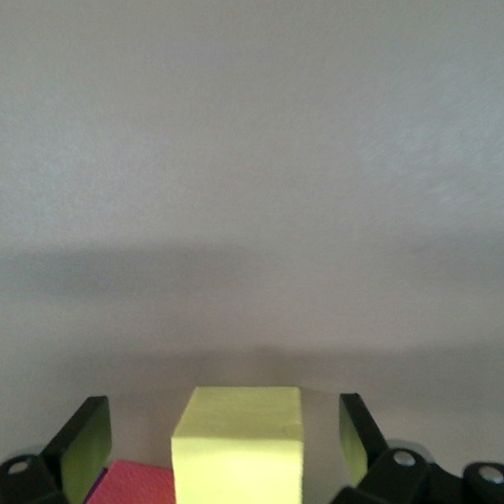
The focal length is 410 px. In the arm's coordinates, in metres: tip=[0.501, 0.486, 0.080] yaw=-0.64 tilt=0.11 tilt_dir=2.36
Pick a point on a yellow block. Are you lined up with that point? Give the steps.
Yellow block: at (239, 443)
Spot straight below the gripper: (248, 340)
Gap right in the image ≈ 0.003 m
Gap up in the image ≈ -0.028 m
Image right, in the arm's axes = (cos(yaw), sin(yaw)) = (cos(-0.64), sin(-0.64)) = (0.802, -0.597)
Image up, in the arm's axes = (-sin(yaw), cos(yaw)) = (0.597, 0.802)
Move = gap right × image right + gap up × image up = 0.003 × (0.802, -0.597) + (-0.028) × (0.597, 0.802) = (-0.014, -0.024) m
New position = tip + move = (0.501, 0.486) + (-0.014, -0.024) = (0.487, 0.462) m
Distance to move = √((-0.014)² + (-0.024)²) = 0.028 m
Lined up (within 0.02 m)? 0.028 ≥ 0.02, so no
